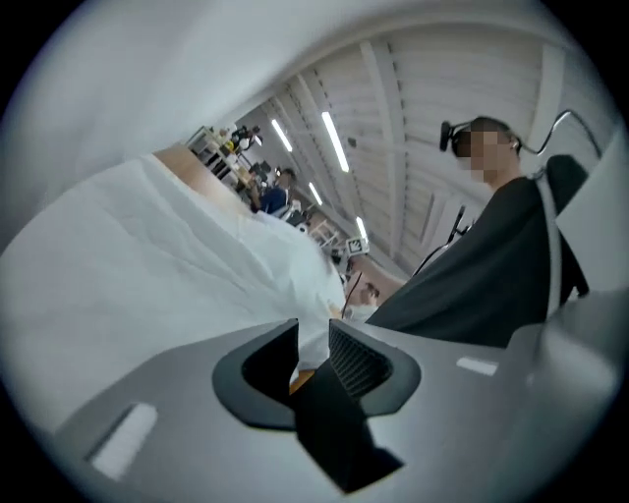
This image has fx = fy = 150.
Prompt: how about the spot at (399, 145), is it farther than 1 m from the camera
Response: Yes.

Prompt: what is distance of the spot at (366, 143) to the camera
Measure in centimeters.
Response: 253.3 cm.

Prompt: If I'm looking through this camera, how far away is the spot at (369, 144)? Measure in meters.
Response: 2.488 m.

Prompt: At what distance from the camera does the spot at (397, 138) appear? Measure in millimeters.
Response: 1661 mm.

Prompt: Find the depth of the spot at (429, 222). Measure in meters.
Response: 2.082 m.

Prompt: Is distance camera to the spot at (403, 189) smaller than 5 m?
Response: Yes.

